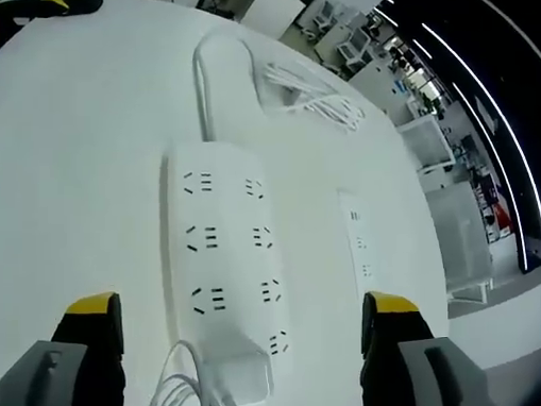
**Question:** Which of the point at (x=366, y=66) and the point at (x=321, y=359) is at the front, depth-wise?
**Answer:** The point at (x=321, y=359)

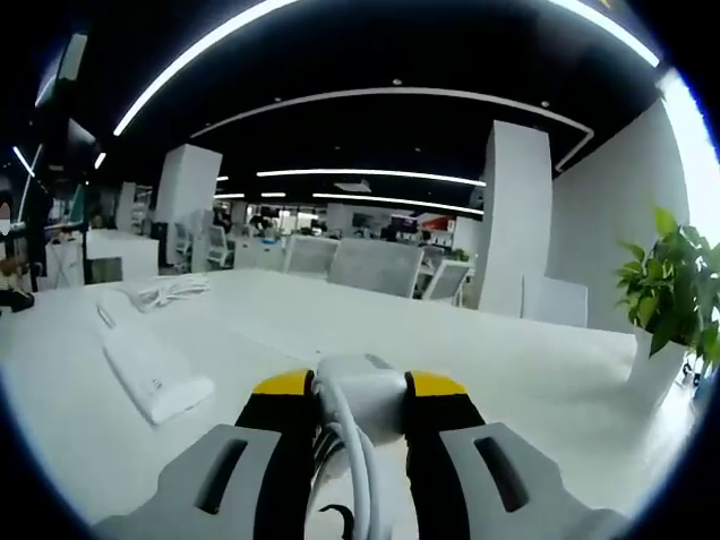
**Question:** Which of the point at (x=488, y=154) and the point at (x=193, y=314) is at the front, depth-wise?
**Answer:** The point at (x=193, y=314)

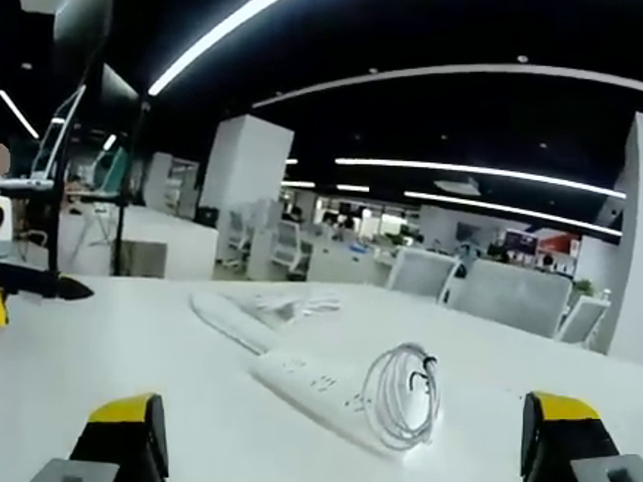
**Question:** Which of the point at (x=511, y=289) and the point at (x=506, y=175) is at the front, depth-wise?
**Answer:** The point at (x=511, y=289)

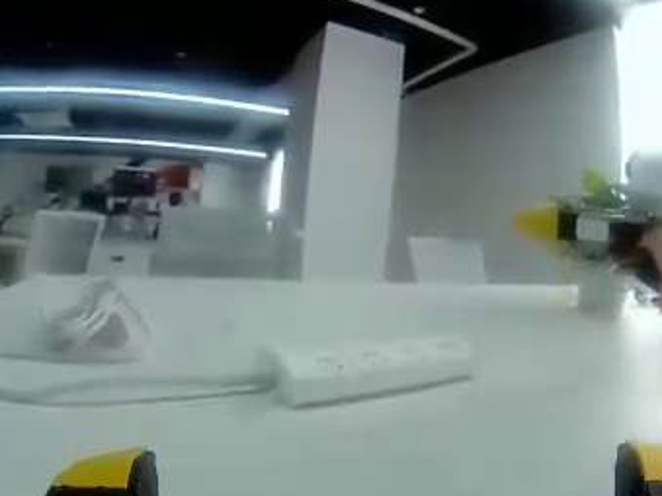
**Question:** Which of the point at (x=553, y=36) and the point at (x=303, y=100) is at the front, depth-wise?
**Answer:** The point at (x=553, y=36)

